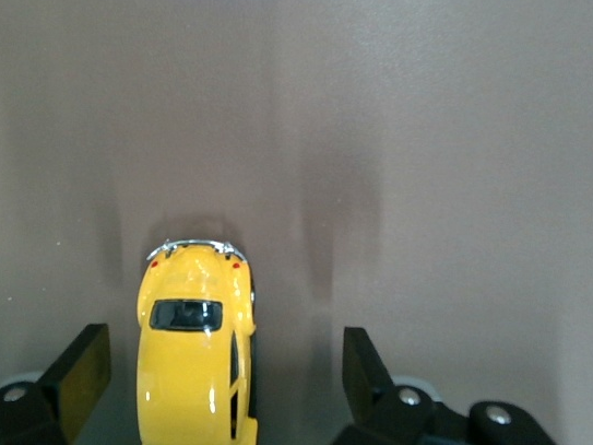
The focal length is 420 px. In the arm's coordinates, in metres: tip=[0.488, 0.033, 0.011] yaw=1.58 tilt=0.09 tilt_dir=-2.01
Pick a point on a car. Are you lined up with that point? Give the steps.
Car: pixel (196, 348)
Where the gripper would land: (230, 338)
Gap right in the picture ≈ -0.010 m
Gap up in the picture ≈ 0.003 m
Picture right, in the arm's axes = (cos(yaw), sin(yaw)) = (cos(1.58), sin(1.58)) = (-0.009, 1.000)
Picture up, in the arm's axes = (-sin(yaw), cos(yaw)) = (-1.000, -0.009)
Move = gap right * picture right + gap up * picture up = -0.010 * (-0.009, 1.000) + 0.003 * (-1.000, -0.009) = (-0.003, -0.010) m
Target = tip + move = (0.488, 0.033) + (-0.003, -0.010) = (0.485, 0.023) m
Distance to move = sqrt((-0.003)^2 + (-0.010)^2) = 0.010 m
Lined up (within 0.02 m)? 0.010 < 0.02, so yes
